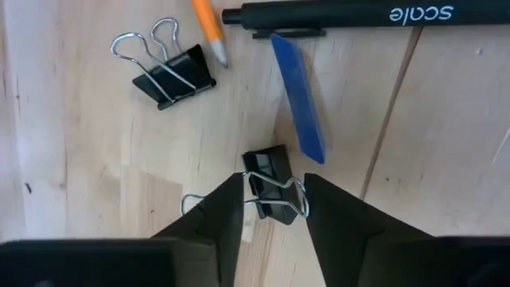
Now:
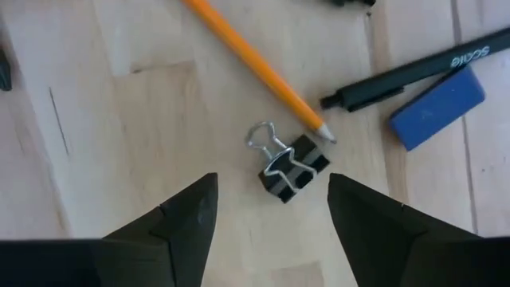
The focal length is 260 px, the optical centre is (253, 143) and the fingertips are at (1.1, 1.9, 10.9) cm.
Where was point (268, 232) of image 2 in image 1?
[146, 135]
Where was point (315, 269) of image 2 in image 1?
[177, 190]
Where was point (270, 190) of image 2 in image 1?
[145, 90]
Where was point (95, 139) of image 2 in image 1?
out of view
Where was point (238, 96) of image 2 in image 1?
out of view
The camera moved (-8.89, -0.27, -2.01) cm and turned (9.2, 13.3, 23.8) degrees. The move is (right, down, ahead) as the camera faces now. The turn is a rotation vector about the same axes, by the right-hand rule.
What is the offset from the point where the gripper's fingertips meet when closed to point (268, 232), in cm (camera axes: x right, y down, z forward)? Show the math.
Same point in image 1: (146, 135)
Lens distortion: small
Corrected for the turn = (146, 135) rotated by (-9.2, -13.3, -23.8) degrees = (81, 243)
Disparity in x = 81 - 268 = -187 px
Pixels from centre = 81 - 253 = -172 px
Depth = (focal length * move right - pixels from centre * move ahead) / disparity = (260 * (-8.89) - (-172) * (-2.01)) / (-187) = (-2311.4 - 345.72) / (-187) = -2657.12 / (-187) = 14.2 cm
Right of the camera = (x - centre x) * depth / focal length = (268 - 253) * 14.2 / 260 = 0.8 cm
Down from the camera = (y - centre y) * depth / focal length = (232 - 143) * 14.2 / 260 = 4.9 cm
Offset = (right, down, depth) - fingertips = (0.8, 4.9, 14.2) - (1.1, 1.9, 10.9) = (-0.3, 3.0, 3.3) cm
Between the fingers? no
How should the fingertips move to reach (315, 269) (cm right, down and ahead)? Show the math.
Same point in image 1: (177, 190)
Lens distortion: small
Corrected for the turn = (177, 190) rotated by (-9.2, -13.3, -23.8) degrees = (141, 286)
Disparity in x = 141 - 315 = -174 px
Pixels from centre = 141 - 253 = -112 px
Depth = (focal length * move right - pixels from centre * move ahead) / disparity = (260 * (-8.89) - (-112) * (-2.01)) / (-174) = (-2311.4 - 225.12) / (-174) = -2536.52 / (-174) = 14.6 cm
Right of the camera = (x - centre x) * depth / focal length = (315 - 253) * 14.6 / 260 = 3.5 cm
Down from the camera = (y - centre y) * depth / focal length = (269 - 143) * 14.6 / 260 = 7.1 cm
Offset = (right, down, depth) - fingertips = (3.5, 7.1, 14.6) - (1.1, 1.9, 10.9) = (2.4, 5.2, 3.7) cm
Between the fingers? no
